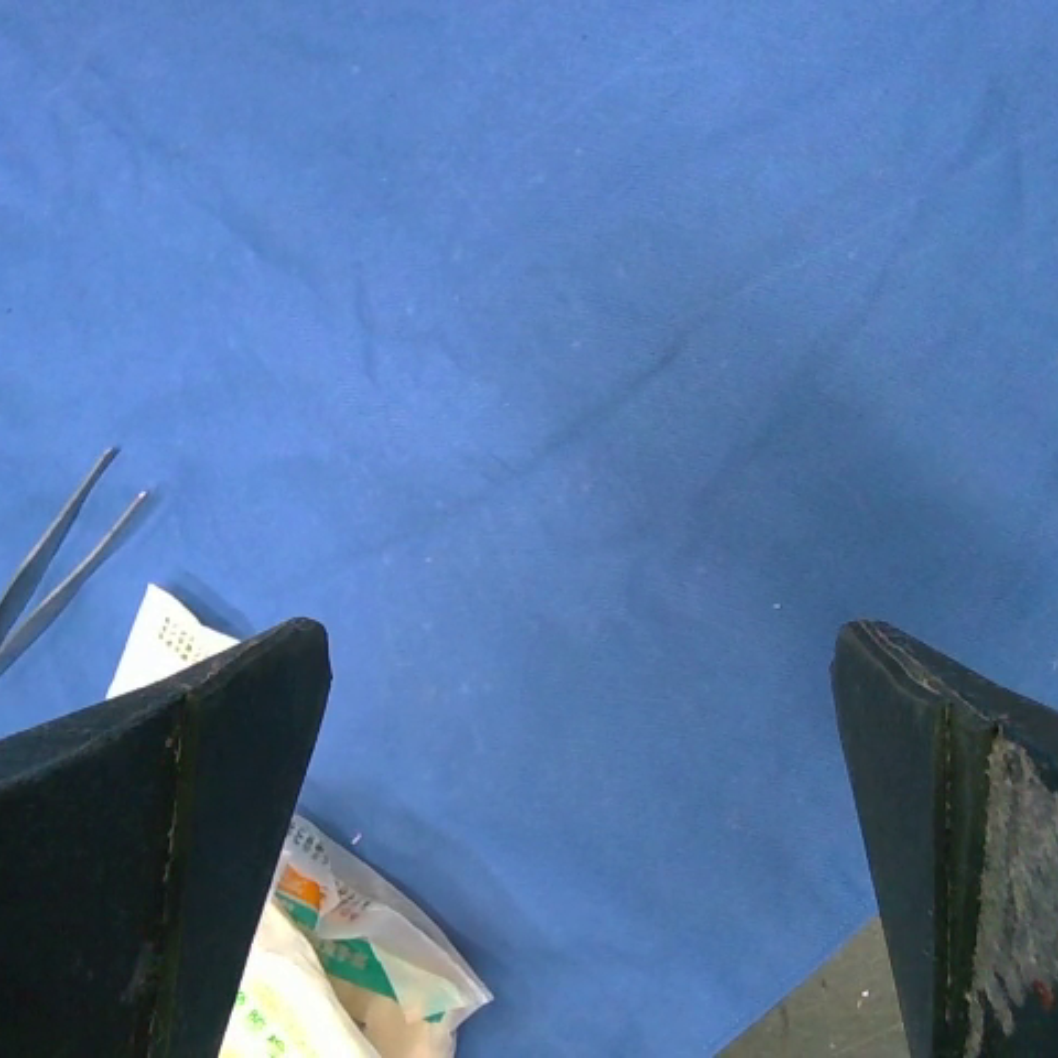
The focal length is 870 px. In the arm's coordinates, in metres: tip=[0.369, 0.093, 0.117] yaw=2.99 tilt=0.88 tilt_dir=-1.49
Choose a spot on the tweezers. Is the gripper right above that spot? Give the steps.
Tweezers: pixel (3, 640)
Spot straight below the gripper: (674, 588)
Error right in the image ≈ -0.235 m
Error up in the image ≈ -0.024 m
Image right, in the arm's axes = (cos(yaw), sin(yaw)) = (cos(2.99), sin(2.99)) = (-0.989, 0.151)
Image up, in the arm's axes = (-sin(yaw), cos(yaw)) = (-0.151, -0.989)
Move = error right · image right + error up · image up = -0.235 · (-0.989, 0.151) + (-0.024) · (-0.151, -0.989) = (0.236, -0.012) m
Target = tip + move = (0.369, 0.093) + (0.236, -0.012) = (0.605, 0.081) m
Length of the move = √(0.236² + (-0.012)²) = 0.236 m
Lined up (within 0.02 m)? 0.236 ≥ 0.02, so no
